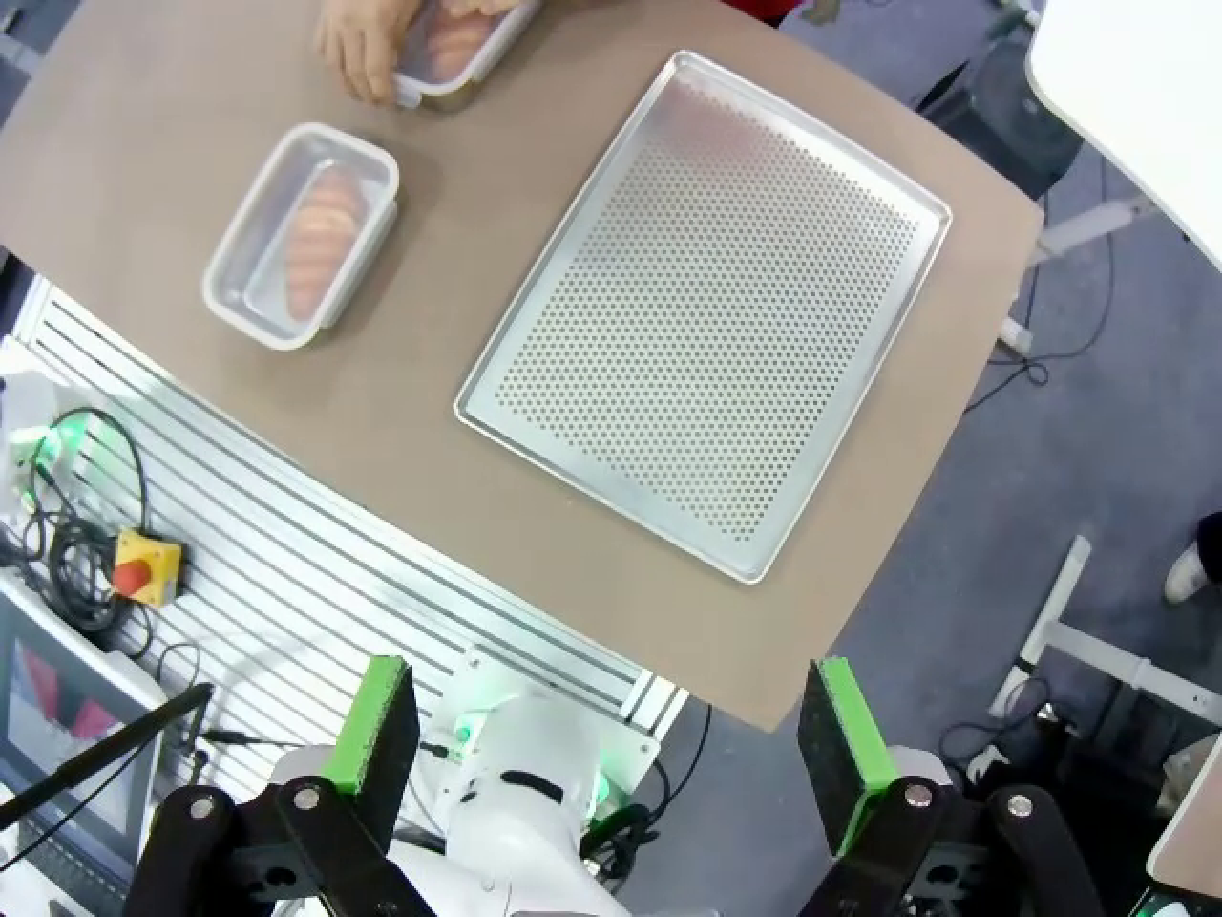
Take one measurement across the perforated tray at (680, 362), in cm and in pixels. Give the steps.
Real size: about 30.8 cm
Opposite edges: (560, 224), (860, 399)
Size in the image = sqrt((860 - 560)^2 + (399 - 224)^2) = 347 px
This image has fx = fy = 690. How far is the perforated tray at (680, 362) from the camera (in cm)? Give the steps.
Distance = focal length * real size / size in the image = 690 * 30.8 / 347 = 61.2 cm
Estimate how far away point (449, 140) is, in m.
0.58
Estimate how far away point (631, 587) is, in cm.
60.0
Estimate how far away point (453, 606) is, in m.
0.74
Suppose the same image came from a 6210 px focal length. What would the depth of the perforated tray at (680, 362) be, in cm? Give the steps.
Distance = focal length * real size / size in the image = 6210 * 30.8 / 347 = 551.2 cm
